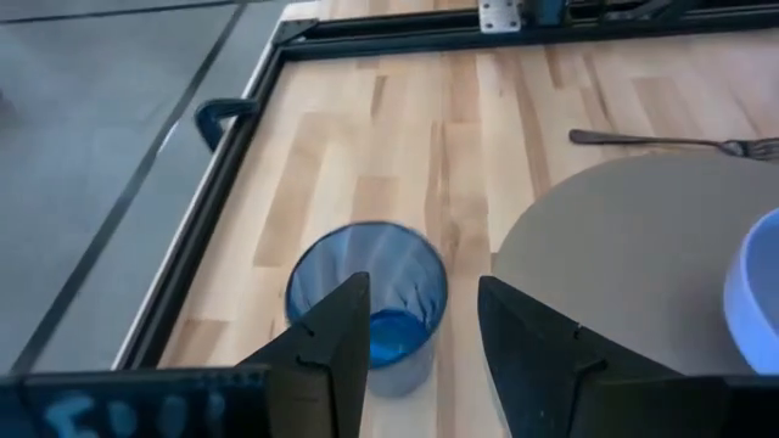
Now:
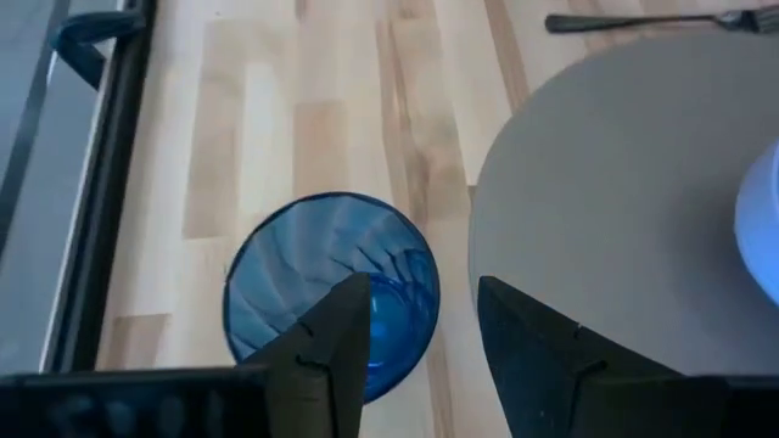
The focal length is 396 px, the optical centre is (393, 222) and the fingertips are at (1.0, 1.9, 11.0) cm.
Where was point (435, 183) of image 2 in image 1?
[463, 247]
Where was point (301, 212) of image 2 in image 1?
[352, 235]
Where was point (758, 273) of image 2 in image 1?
[739, 339]
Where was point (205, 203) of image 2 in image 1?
[274, 242]
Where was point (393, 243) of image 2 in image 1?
[421, 279]
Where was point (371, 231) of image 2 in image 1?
[405, 266]
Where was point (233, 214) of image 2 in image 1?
[295, 252]
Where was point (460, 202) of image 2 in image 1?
[482, 265]
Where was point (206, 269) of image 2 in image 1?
[266, 290]
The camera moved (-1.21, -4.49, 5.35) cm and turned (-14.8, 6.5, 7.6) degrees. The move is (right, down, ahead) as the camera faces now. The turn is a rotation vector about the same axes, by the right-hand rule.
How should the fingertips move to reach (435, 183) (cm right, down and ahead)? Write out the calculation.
In image 1: (463, 247)
Lens distortion: small
Corrected for the turn = (463, 247) rotated by (14.8, -6.5, -7.6) degrees = (414, 138)
Shift in y = 138 - 183 = -45 px
Pixels from centre = 138 - 222 = -84 px
Depth = (focal length × move down - pixels from centre × move ahead) / shift = (396 × (-4.49) - (-84) × 5.35) / (-45) = (-1778.04 - (-449.4)) / (-45) = -1328.64 / (-45) = 29.5 cm
Right of the camera = (x - centre x) × depth / focal length = (435 - 393) × 29.5 / 396 = 3.1 cm
Down from the camera = (y - centre y) × depth / focal length = (183 - 222) × 29.5 / 396 = -2.9 cm
From the fingertips = (right, down, depth) - fingertips = (3.1, -2.9, 29.5) - (1.0, 1.9, 11.0) = (2.1, -4.8, 18.5) cm
Is that point where the fingertips would close? no
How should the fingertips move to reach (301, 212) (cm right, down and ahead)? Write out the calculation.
In image 1: (352, 235)
Lens distortion: small
Corrected for the turn = (352, 235) rotated by (14.8, -6.5, -7.6) degrees = (299, 139)
Shift in y = 139 - 212 = -73 px
Pixels from centre = 139 - 222 = -83 px
Depth = (focal length × move down - pixels from centre × move ahead) / shift = (396 × (-4.49) - (-83) × 5.35) / (-73) = (-1778.04 - (-444.05)) / (-73) = -1333.99 / (-73) = 18.3 cm
Right of the camera = (x - centre x) × depth / focal length = (301 - 393) × 18.3 / 396 = -4.3 cm
Down from the camera = (y - centre y) × depth / focal length = (212 - 222) × 18.3 / 396 = -0.5 cm
From the fingertips = (right, down, depth) - fingertips = (-4.3, -0.5, 18.3) - (1.0, 1.9, 11.0) = (-5.3, -2.4, 7.3) cm
Is that point where the fingertips would close? no
